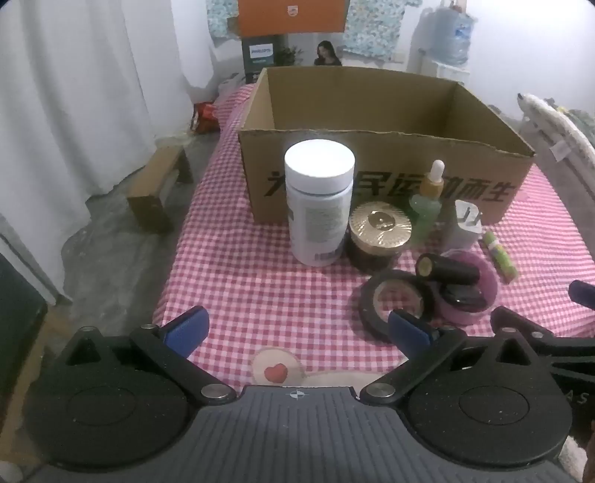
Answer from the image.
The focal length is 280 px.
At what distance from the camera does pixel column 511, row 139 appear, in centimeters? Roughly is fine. 25 cm
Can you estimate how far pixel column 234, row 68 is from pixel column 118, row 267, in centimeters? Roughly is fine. 149 cm
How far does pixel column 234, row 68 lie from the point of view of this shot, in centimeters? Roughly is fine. 158 cm
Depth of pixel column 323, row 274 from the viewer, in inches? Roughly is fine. 10 in
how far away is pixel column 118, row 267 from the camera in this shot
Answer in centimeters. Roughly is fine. 84 cm
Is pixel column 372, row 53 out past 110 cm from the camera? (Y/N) Y
